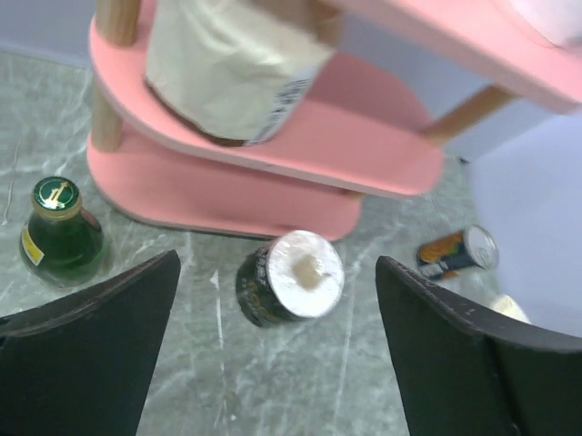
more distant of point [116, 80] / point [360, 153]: point [360, 153]
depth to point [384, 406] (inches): 20
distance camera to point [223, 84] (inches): 9
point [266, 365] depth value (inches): 18
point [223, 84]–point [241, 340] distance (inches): 13
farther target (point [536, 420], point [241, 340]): point [241, 340]
